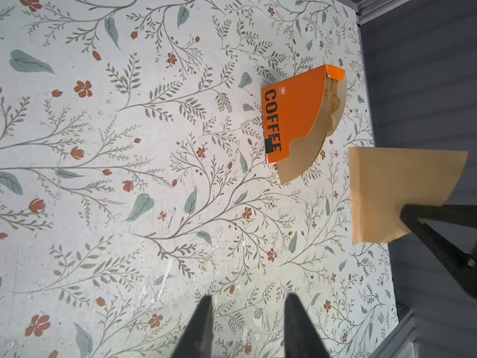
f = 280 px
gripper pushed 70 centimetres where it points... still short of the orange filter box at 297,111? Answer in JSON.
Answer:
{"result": false}
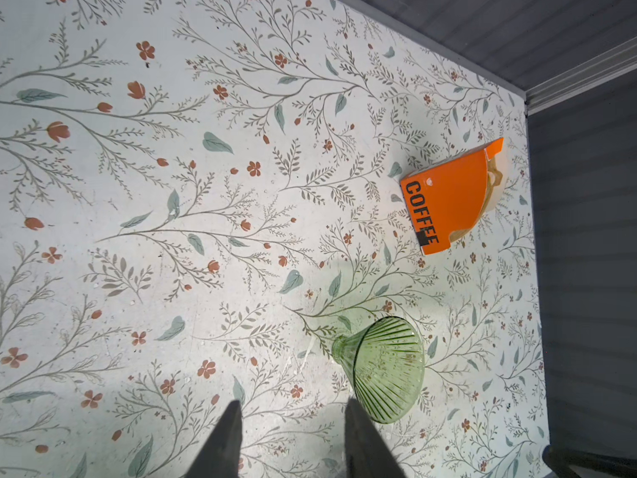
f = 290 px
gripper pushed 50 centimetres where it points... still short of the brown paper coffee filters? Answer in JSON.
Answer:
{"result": false}
